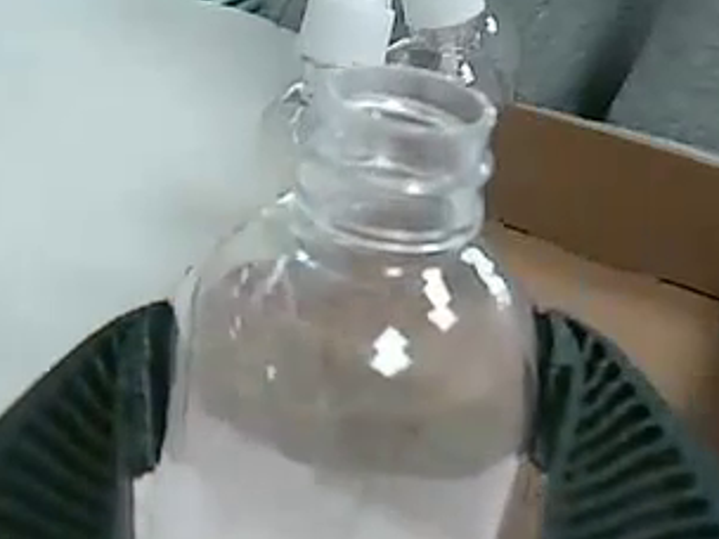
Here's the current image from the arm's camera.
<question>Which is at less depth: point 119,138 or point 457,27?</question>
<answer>Point 457,27</answer>
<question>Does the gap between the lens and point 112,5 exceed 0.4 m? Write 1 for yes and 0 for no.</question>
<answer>1</answer>
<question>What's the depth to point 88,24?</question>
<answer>0.542 m</answer>
